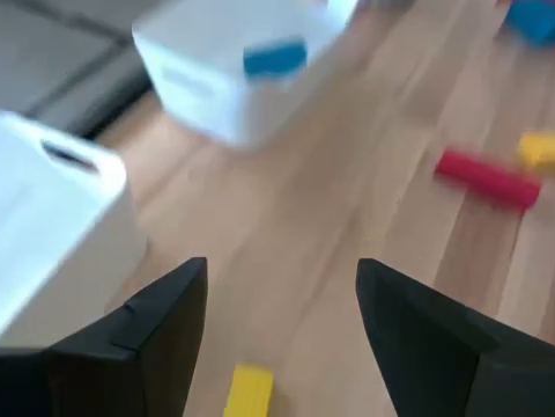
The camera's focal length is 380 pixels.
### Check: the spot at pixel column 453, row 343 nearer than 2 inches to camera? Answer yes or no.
No.

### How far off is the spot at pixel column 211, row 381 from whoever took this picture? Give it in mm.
232 millimeters.

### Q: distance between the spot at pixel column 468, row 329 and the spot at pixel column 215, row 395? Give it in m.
0.198 meters.

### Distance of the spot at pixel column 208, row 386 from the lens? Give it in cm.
23.0 centimeters.

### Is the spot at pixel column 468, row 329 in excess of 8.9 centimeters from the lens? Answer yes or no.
No.

